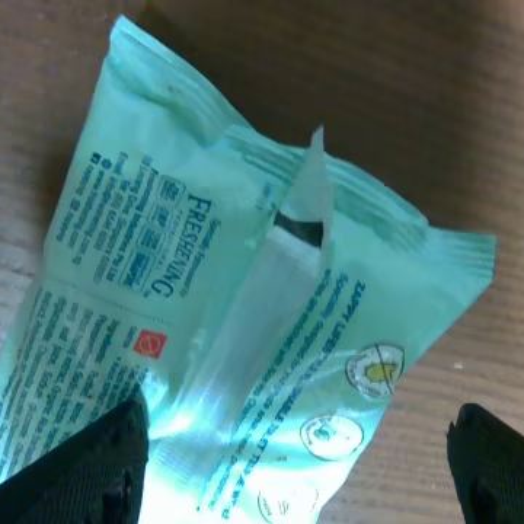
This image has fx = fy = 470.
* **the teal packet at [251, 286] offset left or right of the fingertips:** 0.7 centimetres left
